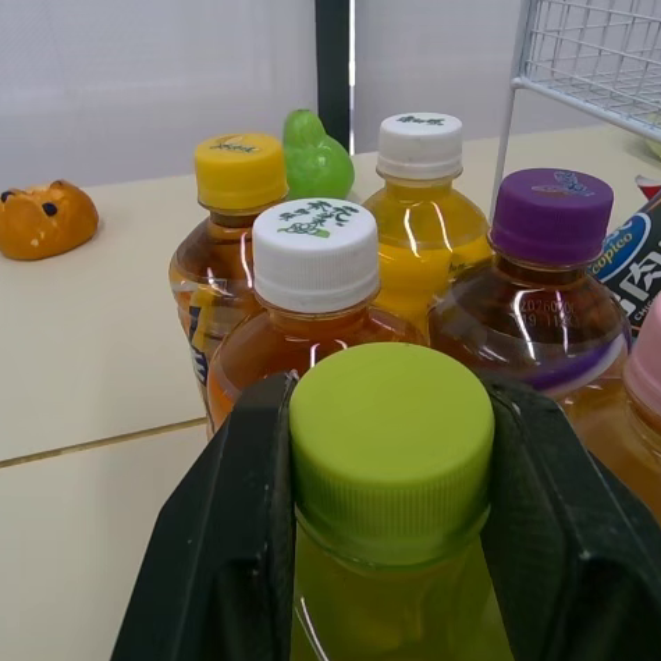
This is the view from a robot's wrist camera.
**Scanning the photo from top to bottom, do you reach the light-green cap seen at (391, 420) after the green pear toy?
(A) no (B) yes**
B

**If y increases upward from the bottom of the image, is the y of the green pear toy minus the y of the light-green cap seen at (391, 420) positive or negative?
(A) negative (B) positive**
B

